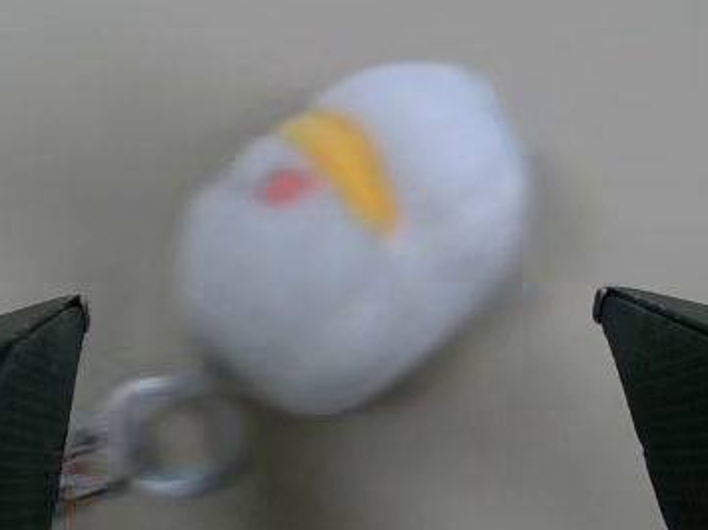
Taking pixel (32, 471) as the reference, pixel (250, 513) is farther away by 57 mm.
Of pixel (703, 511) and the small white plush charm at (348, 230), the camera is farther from the small white plush charm at (348, 230).
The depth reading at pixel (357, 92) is 143 mm.
